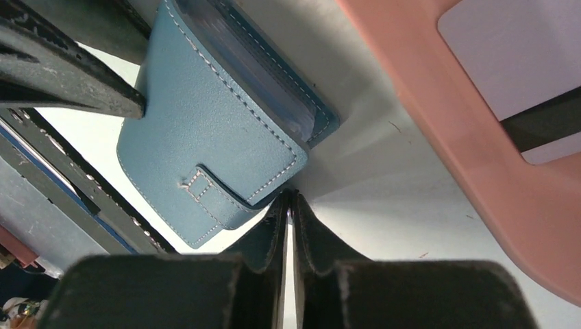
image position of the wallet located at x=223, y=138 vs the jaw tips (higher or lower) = higher
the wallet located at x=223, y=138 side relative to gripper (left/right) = left
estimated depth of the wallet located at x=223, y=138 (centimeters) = 11
